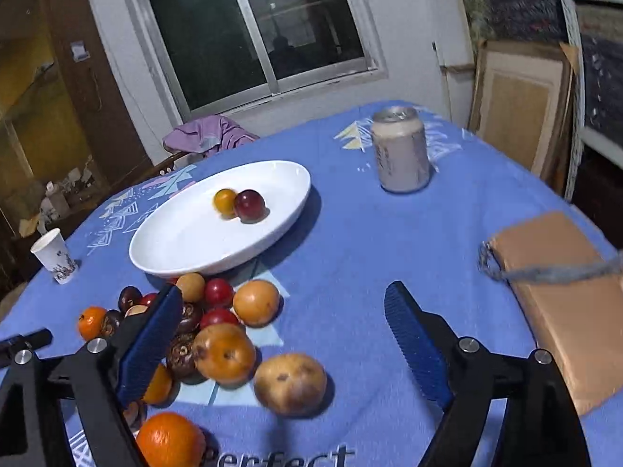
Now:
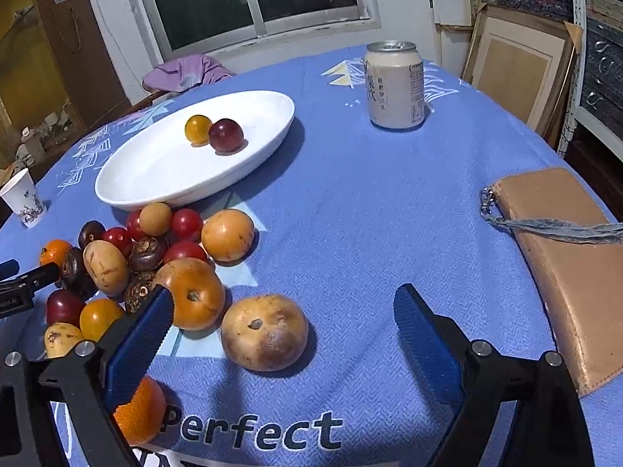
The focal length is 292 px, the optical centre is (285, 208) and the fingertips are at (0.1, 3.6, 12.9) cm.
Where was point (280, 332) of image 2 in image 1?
[303, 382]
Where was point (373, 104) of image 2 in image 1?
[381, 170]
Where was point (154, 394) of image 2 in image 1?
[194, 435]
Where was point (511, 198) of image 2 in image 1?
[506, 250]
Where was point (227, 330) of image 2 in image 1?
[258, 383]
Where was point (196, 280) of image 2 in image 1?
[231, 341]
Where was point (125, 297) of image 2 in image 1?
[167, 355]
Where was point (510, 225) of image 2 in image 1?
[505, 275]
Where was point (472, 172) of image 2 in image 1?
[472, 227]
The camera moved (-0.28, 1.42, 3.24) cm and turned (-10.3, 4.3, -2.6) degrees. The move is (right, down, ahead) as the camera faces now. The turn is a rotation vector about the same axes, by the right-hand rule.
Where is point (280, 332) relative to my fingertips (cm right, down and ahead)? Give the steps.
In image 1: (303, 382)
Lens distortion: too large to triangulate
Depth ≈ 12.7 cm
Right of the camera ≈ -0.2 cm
Down from the camera ≈ 5.8 cm
Offset = (right, down, depth) − fingertips = (-0.2, 5.8, 12.7) − (0.1, 3.6, 12.9) = (-0.3, 2.2, -0.2) cm
Between the fingers? no
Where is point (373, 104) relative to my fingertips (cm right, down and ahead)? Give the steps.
In image 1: (381, 170)
Lens distortion: too large to triangulate
Depth ≈ 28.7 cm
Right of the camera ≈ 9.4 cm
Down from the camera ≈ -11.1 cm
Offset = (right, down, depth) − fingertips = (9.4, -11.1, 28.7) − (0.1, 3.6, 12.9) = (9.3, -14.7, 15.8) cm
Between the fingers? no
